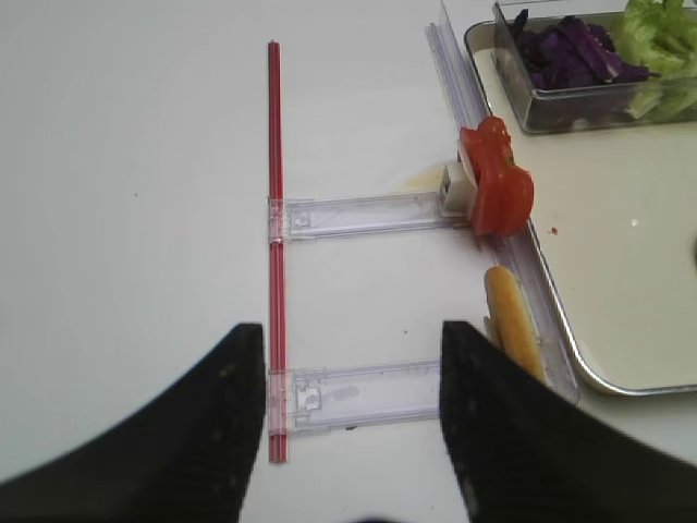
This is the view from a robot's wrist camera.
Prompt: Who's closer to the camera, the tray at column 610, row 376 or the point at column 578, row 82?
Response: the tray at column 610, row 376

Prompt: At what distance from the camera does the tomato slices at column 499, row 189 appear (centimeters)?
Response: 35.7 centimeters

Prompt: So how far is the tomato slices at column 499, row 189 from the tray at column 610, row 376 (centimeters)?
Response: 13.8 centimeters

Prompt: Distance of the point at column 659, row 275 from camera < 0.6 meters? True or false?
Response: true

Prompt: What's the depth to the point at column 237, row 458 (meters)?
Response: 0.097 meters

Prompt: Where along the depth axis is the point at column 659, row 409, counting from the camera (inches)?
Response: 12.9 inches

